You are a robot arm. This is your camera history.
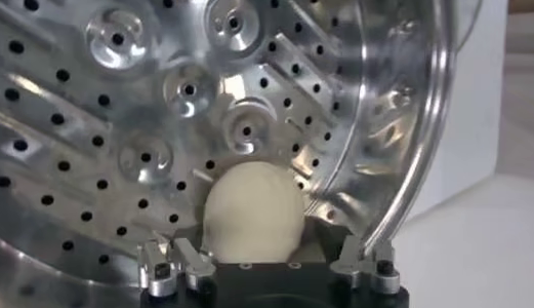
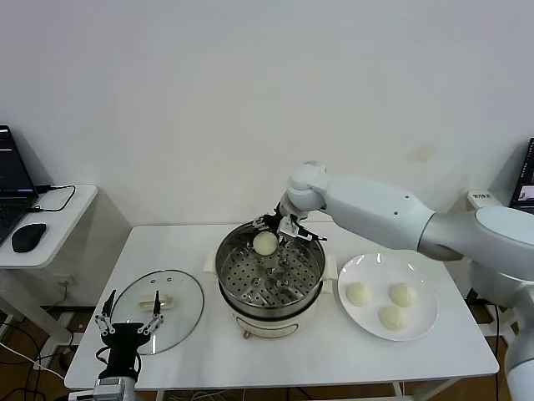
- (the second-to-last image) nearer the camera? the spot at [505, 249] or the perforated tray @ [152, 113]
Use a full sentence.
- Looking at the spot at [505, 249] and the perforated tray @ [152, 113], the camera sits closer to the perforated tray @ [152, 113].
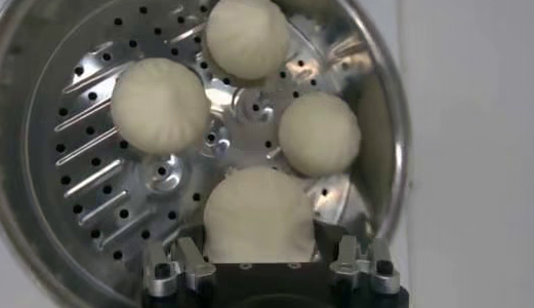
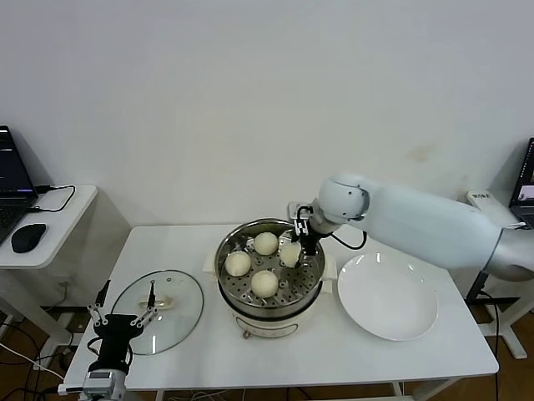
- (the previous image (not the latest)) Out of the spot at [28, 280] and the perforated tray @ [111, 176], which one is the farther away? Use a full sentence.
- Of the spot at [28, 280] and the perforated tray @ [111, 176], the one farther from the camera is the spot at [28, 280].
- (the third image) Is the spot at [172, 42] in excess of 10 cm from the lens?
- yes
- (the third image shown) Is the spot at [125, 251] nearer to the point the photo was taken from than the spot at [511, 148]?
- yes
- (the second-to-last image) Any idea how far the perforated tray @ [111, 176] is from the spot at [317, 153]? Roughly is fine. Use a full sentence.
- distance from the perforated tray @ [111, 176] to the spot at [317, 153] is roughly 16 cm
